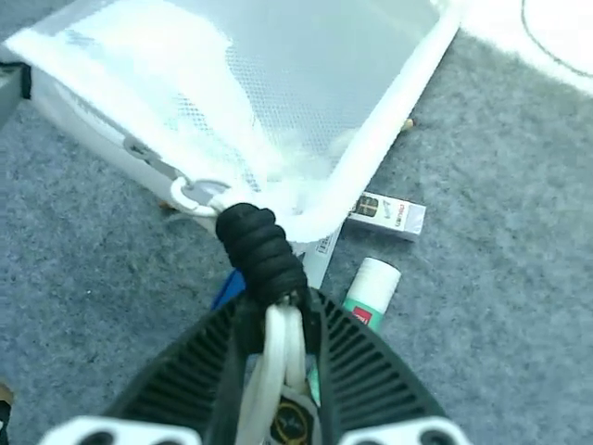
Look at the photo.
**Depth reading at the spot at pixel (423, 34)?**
about 25.1cm

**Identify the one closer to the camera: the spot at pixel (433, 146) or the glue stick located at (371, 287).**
the glue stick located at (371, 287)

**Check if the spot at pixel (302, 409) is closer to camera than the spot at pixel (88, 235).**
yep

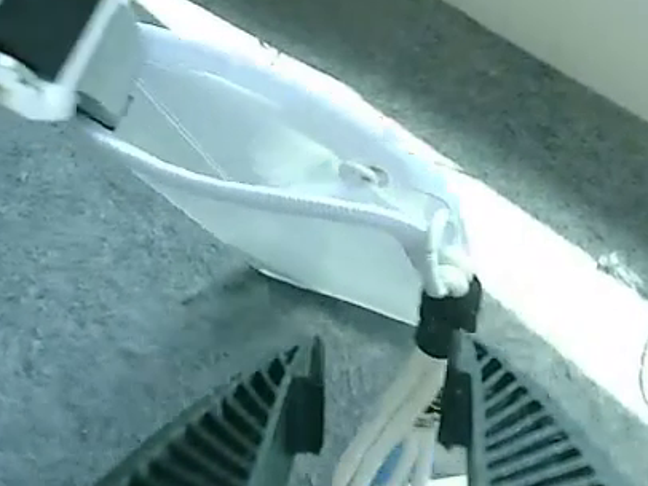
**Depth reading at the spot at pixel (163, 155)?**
about 22.9cm

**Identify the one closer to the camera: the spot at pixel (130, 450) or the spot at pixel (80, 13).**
the spot at pixel (80, 13)

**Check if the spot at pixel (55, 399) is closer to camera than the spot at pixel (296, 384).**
nope

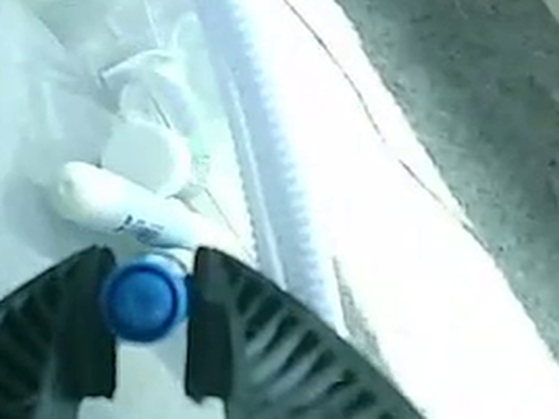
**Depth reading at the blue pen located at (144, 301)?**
about 12.2cm

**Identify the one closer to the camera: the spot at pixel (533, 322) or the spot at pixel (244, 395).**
the spot at pixel (244, 395)

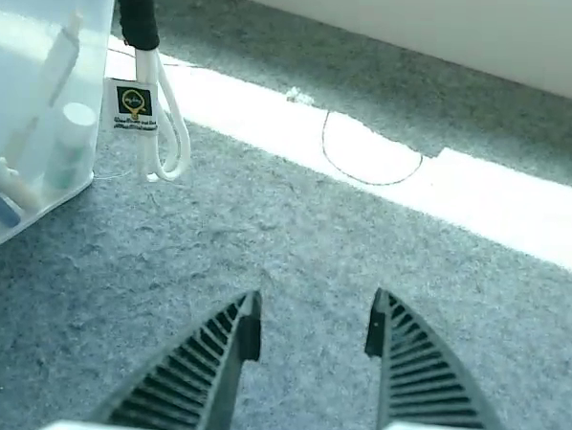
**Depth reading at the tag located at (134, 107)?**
about 23.3cm

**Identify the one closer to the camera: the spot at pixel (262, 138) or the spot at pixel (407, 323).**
the spot at pixel (407, 323)

